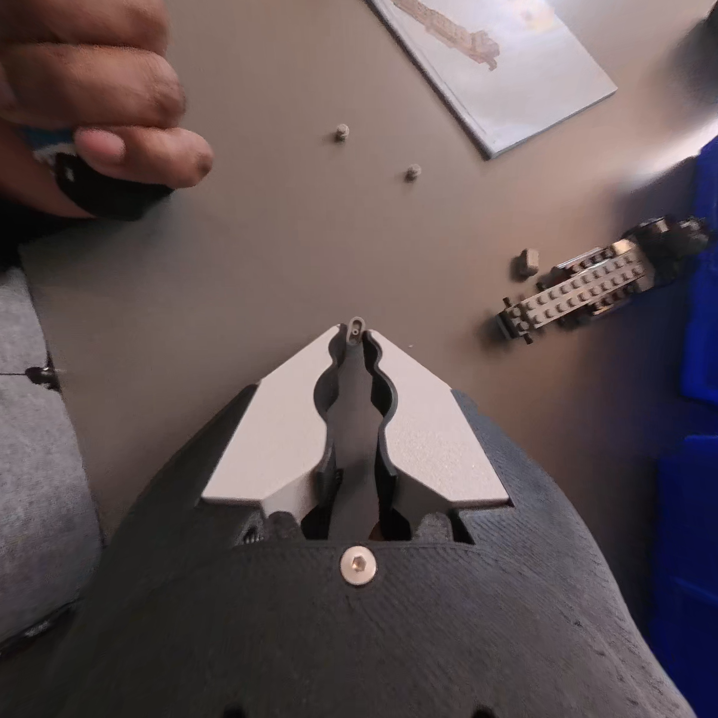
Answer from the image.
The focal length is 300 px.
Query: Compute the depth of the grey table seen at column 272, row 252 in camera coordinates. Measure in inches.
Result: 6.4
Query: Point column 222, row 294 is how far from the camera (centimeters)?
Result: 15.5
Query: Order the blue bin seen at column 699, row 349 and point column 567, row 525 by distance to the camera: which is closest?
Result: point column 567, row 525
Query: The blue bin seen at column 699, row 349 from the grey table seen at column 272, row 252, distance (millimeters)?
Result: 233
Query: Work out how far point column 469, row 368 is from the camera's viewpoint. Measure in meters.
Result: 0.165
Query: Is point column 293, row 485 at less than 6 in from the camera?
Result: Yes.
